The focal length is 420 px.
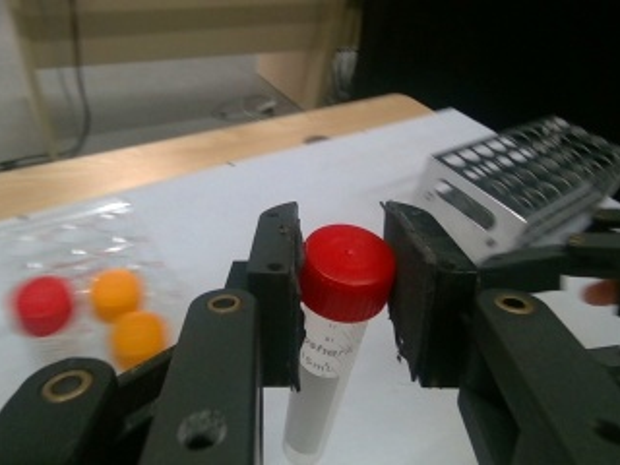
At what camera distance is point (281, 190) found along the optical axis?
0.432 m

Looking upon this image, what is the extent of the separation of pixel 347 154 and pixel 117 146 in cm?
136.6

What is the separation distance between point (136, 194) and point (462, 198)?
0.298m

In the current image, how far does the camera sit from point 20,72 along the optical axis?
1.923 m

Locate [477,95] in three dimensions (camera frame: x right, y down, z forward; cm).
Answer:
(47.7, -39.0, 120.9)

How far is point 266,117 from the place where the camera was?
6.500 ft

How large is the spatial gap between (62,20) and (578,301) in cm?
143.0

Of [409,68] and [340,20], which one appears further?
[340,20]

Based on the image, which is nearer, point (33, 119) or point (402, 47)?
point (402, 47)

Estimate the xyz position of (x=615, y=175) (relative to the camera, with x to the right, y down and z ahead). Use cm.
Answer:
(31.5, -5.9, 44.1)

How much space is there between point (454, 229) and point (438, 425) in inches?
7.00

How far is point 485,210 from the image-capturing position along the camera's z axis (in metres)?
0.364

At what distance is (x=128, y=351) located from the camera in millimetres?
145

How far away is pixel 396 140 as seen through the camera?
21.86 inches

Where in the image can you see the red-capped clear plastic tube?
(334, 320)

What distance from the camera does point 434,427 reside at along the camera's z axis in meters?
0.271

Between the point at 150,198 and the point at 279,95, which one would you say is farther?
the point at 279,95

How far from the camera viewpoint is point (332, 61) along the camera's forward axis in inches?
72.88
